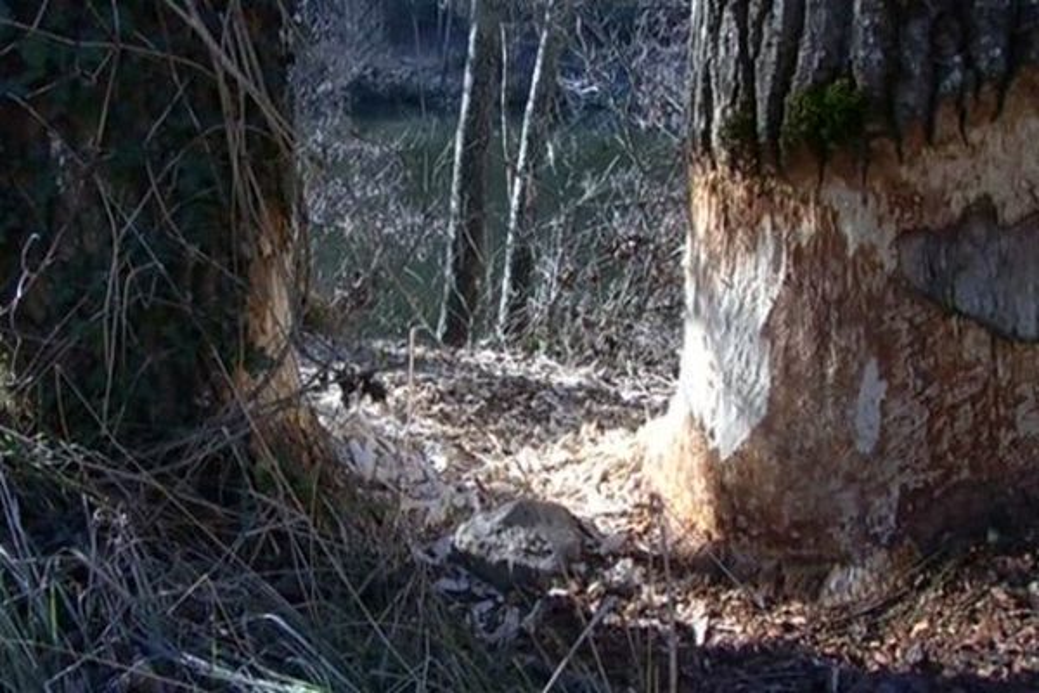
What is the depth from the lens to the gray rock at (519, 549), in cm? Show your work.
Opposite edges: (450, 537), (586, 547)
Actual size across the line of sight ≈ 26.3 cm
Size in the image = √((586 - 450)² + (547 - 537)²) = 136 px
Focal length ≈ 1670 px
Depth = focal length × actual size / size in the image = 1670 × 26.3 / 136 = 322.9 cm
